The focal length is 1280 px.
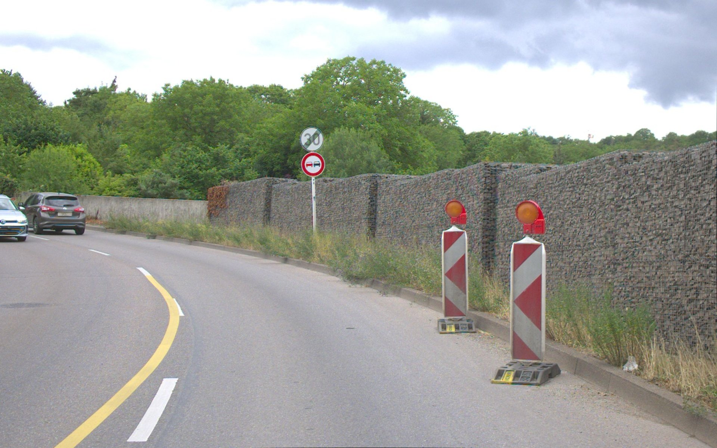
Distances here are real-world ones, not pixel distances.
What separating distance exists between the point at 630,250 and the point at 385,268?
320 inches

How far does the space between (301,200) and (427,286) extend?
16876 mm

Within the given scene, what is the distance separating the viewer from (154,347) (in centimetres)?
1372

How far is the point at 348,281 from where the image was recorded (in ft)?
80.6

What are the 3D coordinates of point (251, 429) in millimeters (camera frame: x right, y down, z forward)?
(-720, 1438, 8809)

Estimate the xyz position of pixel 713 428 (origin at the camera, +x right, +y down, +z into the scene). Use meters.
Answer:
(2.28, 1.32, 8.16)

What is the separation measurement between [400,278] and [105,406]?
11.4m

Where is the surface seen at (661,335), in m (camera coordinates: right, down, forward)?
(2.55, 0.96, 10.69)

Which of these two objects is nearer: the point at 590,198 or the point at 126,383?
the point at 126,383

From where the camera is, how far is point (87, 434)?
8.58 meters

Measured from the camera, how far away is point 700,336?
37.1ft

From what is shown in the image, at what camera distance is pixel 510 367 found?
1208cm

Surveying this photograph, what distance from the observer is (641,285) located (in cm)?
1306

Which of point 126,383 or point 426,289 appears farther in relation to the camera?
point 426,289

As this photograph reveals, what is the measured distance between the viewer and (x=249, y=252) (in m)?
35.1

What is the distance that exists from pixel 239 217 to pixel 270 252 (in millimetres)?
8955

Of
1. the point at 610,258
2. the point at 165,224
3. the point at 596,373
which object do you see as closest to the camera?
the point at 596,373

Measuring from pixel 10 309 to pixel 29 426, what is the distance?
9927mm

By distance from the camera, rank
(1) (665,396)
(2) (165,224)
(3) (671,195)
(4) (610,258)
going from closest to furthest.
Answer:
(1) (665,396)
(3) (671,195)
(4) (610,258)
(2) (165,224)

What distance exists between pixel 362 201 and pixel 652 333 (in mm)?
20475

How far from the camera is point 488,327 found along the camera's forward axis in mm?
15293

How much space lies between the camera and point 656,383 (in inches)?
391

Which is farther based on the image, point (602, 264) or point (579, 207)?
point (579, 207)
